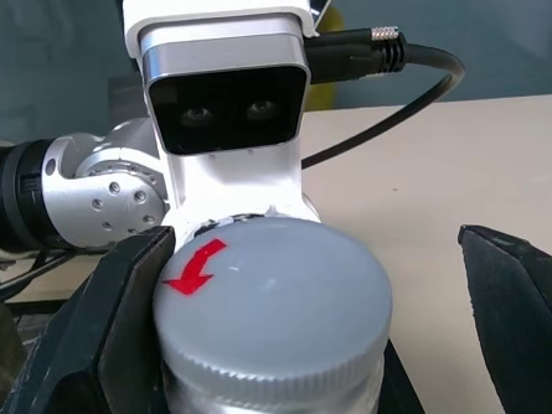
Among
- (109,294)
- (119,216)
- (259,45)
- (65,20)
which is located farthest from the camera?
(65,20)

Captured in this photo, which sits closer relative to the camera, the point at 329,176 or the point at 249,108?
the point at 249,108

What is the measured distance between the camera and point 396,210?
1.504 feet

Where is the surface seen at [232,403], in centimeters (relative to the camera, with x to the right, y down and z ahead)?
(-0.8, 3.6, 8.9)

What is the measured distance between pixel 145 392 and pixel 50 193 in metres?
0.171

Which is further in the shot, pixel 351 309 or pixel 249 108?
pixel 249 108

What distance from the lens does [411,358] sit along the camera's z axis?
31.0 cm

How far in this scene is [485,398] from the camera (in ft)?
0.918

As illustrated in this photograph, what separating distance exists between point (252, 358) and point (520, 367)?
2.03 inches

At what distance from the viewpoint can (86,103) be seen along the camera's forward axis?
1103mm

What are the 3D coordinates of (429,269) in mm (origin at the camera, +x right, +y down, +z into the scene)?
(120, 49, 381)

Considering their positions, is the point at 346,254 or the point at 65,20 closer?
the point at 346,254

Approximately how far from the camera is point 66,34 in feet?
3.329

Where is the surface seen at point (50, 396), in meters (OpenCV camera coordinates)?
(-0.035, 0.029, 0.074)

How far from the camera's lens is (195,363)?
0.089 meters

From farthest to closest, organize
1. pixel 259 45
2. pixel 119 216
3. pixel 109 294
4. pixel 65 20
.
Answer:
pixel 65 20, pixel 119 216, pixel 259 45, pixel 109 294

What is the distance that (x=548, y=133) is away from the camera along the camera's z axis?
56.8 centimetres

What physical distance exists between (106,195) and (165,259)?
13.1 cm

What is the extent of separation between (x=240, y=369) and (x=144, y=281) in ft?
0.106

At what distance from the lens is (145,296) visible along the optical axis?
0.106 meters

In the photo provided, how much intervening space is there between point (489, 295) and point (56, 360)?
0.291ft

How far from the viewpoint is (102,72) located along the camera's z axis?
1063 millimetres

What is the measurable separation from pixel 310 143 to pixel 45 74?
29.17 inches
